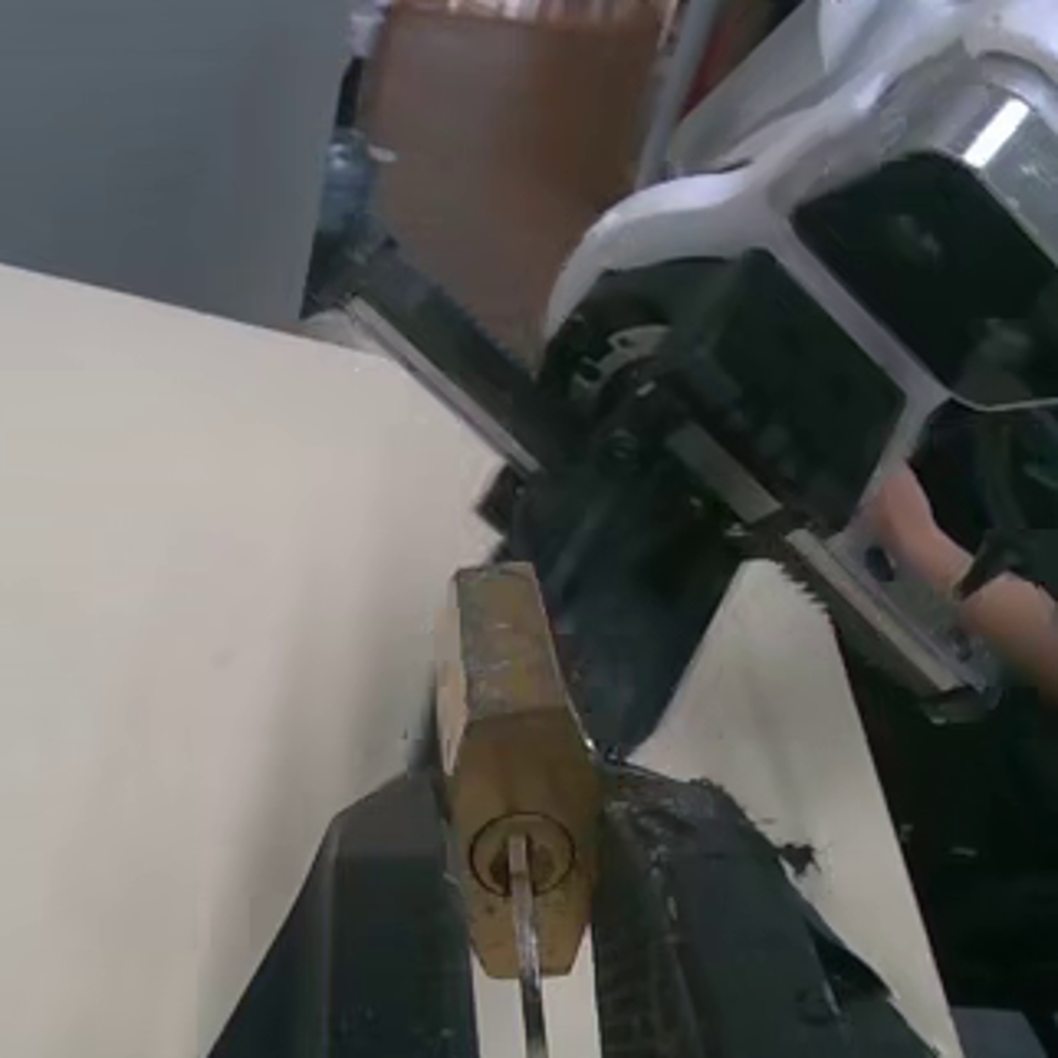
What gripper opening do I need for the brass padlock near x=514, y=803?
11 mm.

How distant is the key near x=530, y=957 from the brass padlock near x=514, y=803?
11 mm.

